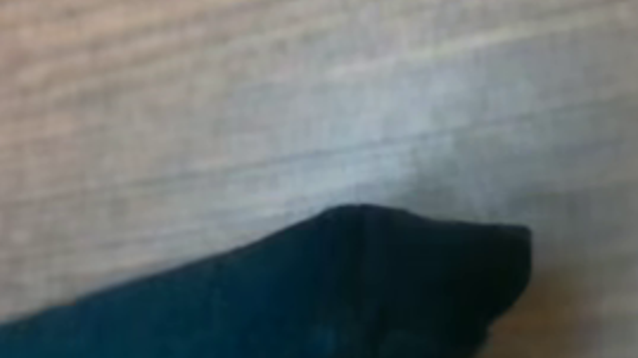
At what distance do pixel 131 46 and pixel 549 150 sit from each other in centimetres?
9.0

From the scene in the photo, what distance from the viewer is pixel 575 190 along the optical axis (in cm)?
14.6

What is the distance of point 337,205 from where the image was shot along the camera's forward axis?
0.154 metres

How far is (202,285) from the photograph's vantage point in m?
0.159

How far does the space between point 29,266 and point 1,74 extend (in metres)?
0.042

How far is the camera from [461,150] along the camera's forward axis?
15.1 centimetres

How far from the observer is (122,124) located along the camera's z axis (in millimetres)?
164

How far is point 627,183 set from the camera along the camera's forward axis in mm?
145

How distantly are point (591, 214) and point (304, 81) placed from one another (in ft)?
0.206

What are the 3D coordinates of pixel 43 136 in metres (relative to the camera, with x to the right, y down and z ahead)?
(-0.058, -0.009, 0.166)

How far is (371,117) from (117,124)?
0.053 meters

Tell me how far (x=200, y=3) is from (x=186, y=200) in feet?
0.138

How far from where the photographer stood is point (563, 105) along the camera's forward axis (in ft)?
0.487

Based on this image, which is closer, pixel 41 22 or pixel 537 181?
pixel 537 181

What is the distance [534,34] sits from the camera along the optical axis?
151mm

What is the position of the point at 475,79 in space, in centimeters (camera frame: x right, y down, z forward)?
(3.2, -2.0, 15.2)

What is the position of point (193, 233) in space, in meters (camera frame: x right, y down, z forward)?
(-0.025, 0.011, 0.158)

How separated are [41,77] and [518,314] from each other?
4.34 inches

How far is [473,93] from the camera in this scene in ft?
0.498
